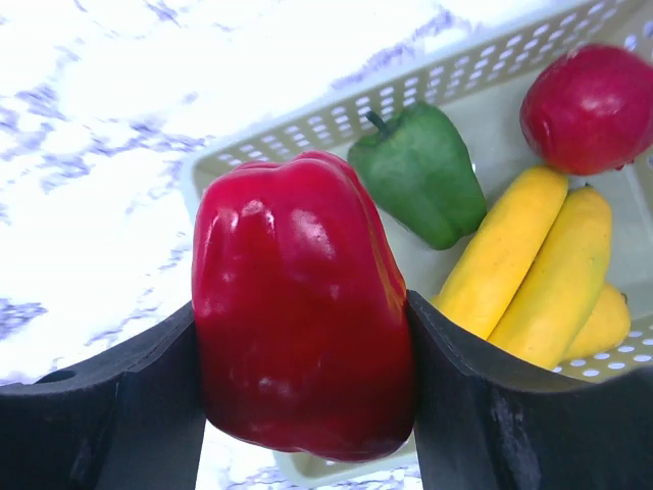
(1) how far left or right do the fingers have to go to be in line with the glossy red pepper seen at (300, 288)
(Unit: meters) Digits only. Use signs: + is right.
Solution: -0.001
(2) Robot, how far forward along the gripper's axis is the red fruit seen at (586, 116) from your fingertips (meters)? Digits only.
Solution: 0.111
(3) Camera-to-glossy red pepper seen at (300, 288) range (meters)? Digits only.
Solution: 0.098
